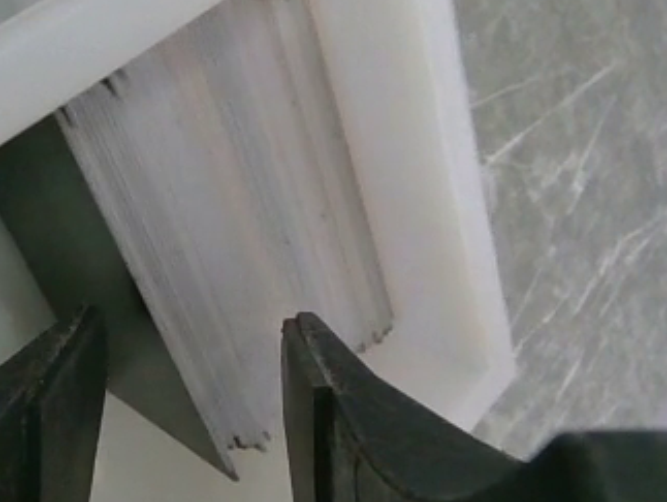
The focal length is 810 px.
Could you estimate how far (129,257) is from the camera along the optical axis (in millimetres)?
129

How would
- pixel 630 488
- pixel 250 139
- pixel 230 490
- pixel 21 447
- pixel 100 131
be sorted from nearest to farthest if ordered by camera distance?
pixel 630 488 → pixel 21 447 → pixel 100 131 → pixel 250 139 → pixel 230 490

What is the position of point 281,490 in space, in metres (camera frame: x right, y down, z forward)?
(-0.011, 0.048, 0.164)

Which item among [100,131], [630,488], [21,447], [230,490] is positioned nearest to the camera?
[630,488]

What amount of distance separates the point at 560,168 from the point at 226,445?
22.9 cm

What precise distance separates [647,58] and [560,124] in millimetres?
71

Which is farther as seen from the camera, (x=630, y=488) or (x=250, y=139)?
(x=250, y=139)

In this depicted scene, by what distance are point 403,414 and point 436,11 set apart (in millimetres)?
71

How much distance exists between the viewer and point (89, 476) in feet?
0.468

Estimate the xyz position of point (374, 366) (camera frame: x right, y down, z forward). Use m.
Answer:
(0.009, 0.025, 0.183)

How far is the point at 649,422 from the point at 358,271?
0.386m

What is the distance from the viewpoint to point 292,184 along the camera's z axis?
0.151 m

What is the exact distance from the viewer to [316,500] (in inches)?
4.58

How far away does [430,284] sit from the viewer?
172mm

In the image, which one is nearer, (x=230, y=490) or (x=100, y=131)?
(x=100, y=131)

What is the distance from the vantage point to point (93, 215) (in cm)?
12.7

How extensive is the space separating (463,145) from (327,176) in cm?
2.6

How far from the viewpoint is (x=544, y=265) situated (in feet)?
1.166

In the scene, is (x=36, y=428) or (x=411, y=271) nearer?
(x=36, y=428)

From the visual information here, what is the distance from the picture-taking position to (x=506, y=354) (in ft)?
0.598

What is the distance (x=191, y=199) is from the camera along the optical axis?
0.134m

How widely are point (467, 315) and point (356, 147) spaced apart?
0.143 feet

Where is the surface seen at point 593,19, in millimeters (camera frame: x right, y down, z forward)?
(101, -91, 332)
